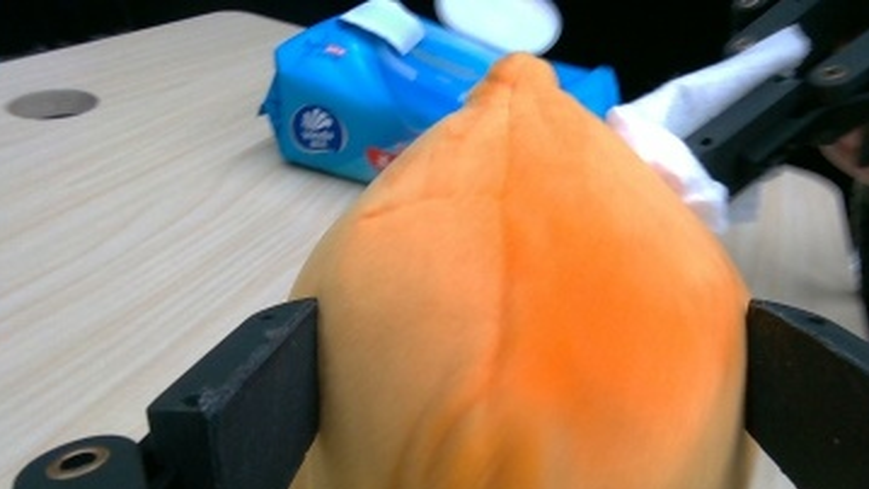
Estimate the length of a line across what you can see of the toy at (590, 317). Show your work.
True span ≈ 7.4 cm
Opposite edges: (320, 317), (744, 317)
Apparent span = 744 - 320 = 424 px
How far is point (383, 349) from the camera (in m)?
0.081
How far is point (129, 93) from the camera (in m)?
0.376
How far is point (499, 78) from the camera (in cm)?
9.7
